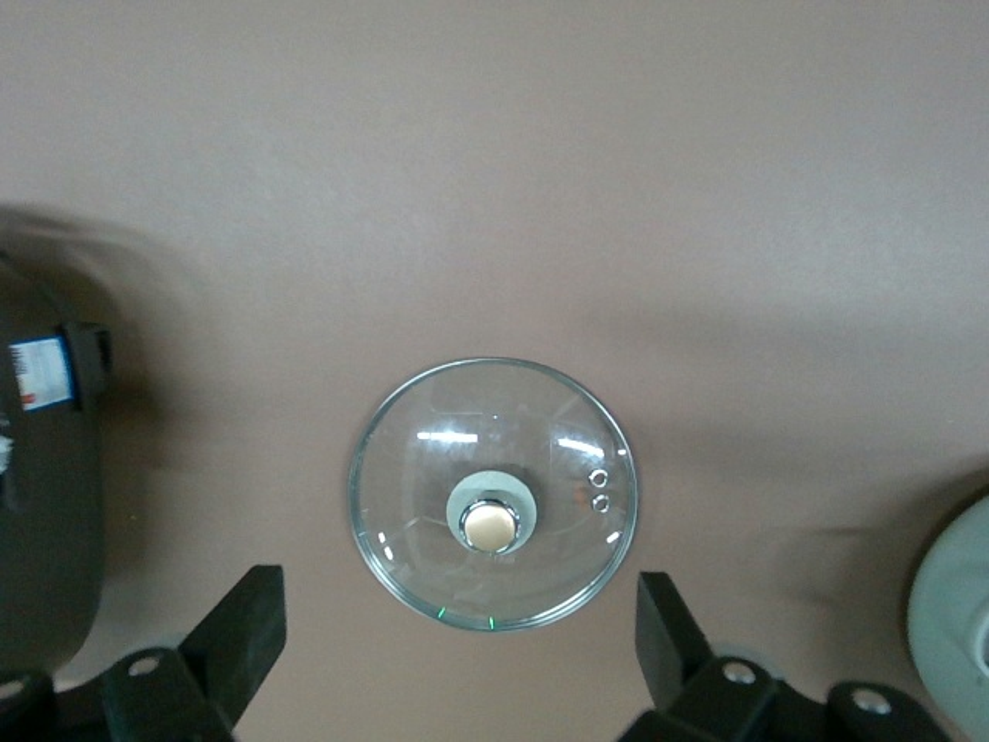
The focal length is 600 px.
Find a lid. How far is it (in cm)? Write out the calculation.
Location: (496, 490)
Opposite edges: (350, 494), (635, 494)
Apparent size = 635 - 350 = 285 px
True size ≈ 23.9 cm
Distance from the camera = focal length * true size / apparent size = 600 * 23.9 / 285 = 50.3 cm
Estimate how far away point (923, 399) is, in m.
0.48
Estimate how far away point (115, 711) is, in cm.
9.3
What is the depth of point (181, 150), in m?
0.46
